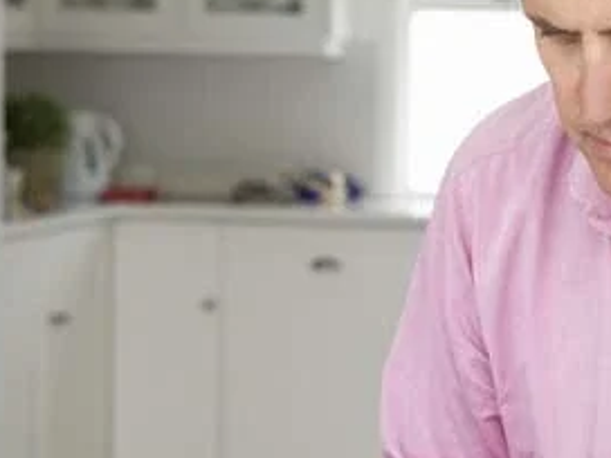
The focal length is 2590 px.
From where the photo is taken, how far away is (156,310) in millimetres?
6866

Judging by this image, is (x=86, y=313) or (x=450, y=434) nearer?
(x=450, y=434)

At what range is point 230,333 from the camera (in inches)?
270

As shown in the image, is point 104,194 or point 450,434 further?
point 104,194

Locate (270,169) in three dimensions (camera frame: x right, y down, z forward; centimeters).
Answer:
(-10, -17, 732)

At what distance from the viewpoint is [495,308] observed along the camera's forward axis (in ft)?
6.16

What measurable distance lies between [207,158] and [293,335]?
786 millimetres

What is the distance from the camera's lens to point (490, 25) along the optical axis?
7.29 metres

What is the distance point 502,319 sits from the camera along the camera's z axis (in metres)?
1.88

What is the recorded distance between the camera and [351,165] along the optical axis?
7308 mm

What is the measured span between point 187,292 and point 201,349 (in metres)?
0.16

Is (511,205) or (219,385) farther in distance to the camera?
(219,385)

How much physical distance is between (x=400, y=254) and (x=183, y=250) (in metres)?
0.58

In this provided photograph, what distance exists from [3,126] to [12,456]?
773 mm

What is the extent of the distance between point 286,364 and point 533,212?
4.98 metres

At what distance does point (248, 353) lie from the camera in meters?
6.86

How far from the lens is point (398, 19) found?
7.29 metres

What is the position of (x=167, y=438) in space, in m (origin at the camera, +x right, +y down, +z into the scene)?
(-0.37, 0.56, 6.91)

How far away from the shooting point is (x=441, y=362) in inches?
75.5

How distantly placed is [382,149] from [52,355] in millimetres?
1342

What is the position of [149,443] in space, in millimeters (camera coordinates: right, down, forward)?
(-414, 570, 6914)
